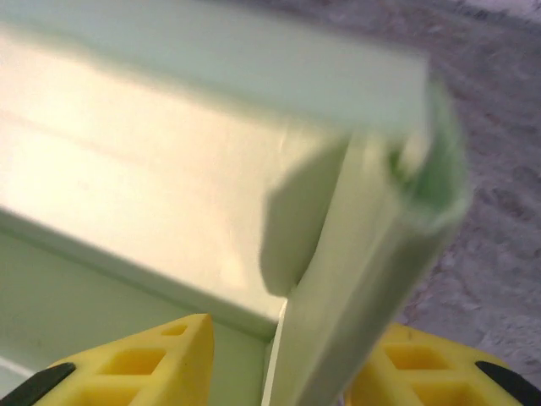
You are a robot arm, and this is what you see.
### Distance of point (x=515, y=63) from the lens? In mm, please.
366

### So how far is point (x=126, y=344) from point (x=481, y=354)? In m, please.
0.08

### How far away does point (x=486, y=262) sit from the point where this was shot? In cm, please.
28

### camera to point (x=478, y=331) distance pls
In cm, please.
26

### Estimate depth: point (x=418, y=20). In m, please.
0.38

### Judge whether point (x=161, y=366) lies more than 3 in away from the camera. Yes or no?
No

